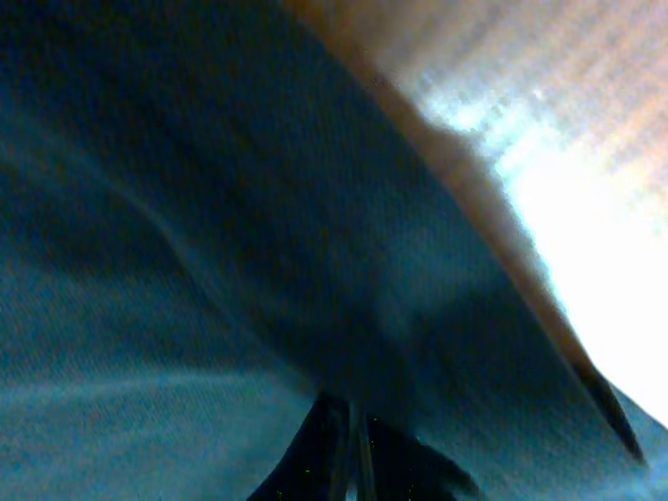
From the lens, the dark fabric seen at (121, 279) is about 80 mm away.
Looking at point (530, 464) and point (380, 95), what sits nearer the lens is point (380, 95).
Of point (581, 465) and point (350, 418), the more distant from the viewpoint is point (581, 465).
Seen from the camera, point (105, 139) lies at a depth of 67 mm.
